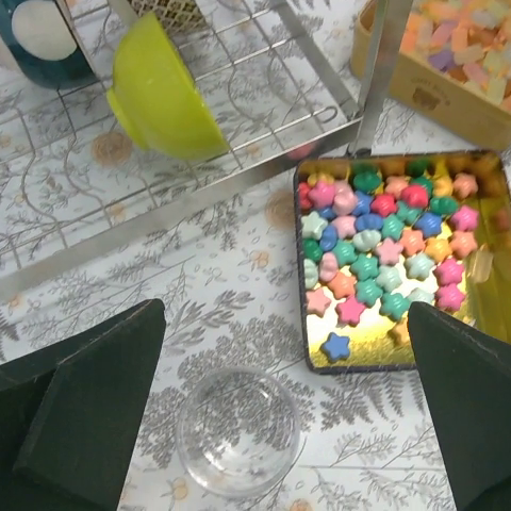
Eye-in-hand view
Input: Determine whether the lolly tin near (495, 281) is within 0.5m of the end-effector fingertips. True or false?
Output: True.
